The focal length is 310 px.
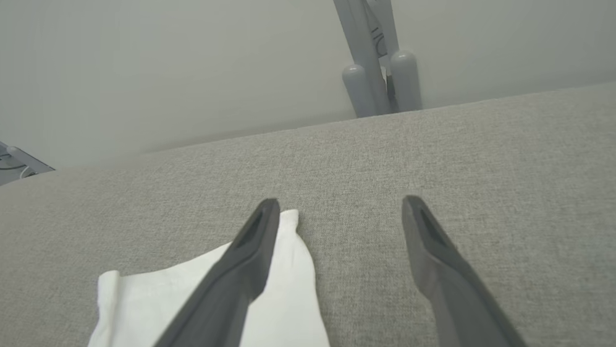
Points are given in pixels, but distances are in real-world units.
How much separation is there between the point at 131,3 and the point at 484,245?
1.654ft

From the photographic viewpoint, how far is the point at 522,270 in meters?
0.14

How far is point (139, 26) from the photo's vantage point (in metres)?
0.45

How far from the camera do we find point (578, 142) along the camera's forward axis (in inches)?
6.41

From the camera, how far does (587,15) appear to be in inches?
12.03

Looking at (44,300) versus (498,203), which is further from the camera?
(44,300)

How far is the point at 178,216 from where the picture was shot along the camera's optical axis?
24.1 cm

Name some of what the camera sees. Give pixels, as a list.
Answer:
- rail [4, 149]

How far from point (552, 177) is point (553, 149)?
2.2 cm

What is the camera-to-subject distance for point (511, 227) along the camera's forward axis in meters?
0.15

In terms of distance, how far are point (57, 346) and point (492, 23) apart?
50.3 cm

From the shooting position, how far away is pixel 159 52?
48.1cm

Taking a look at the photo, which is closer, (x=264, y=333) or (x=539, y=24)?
(x=264, y=333)

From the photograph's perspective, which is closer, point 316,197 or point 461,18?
point 316,197

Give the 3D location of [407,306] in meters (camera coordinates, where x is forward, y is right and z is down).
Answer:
(0.145, 0.047, 0.063)

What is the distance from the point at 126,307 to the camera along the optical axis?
0.20 meters

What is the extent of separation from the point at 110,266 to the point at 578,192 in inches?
11.89

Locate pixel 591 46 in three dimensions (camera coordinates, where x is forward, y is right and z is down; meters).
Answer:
(0.334, 0.358, -0.160)
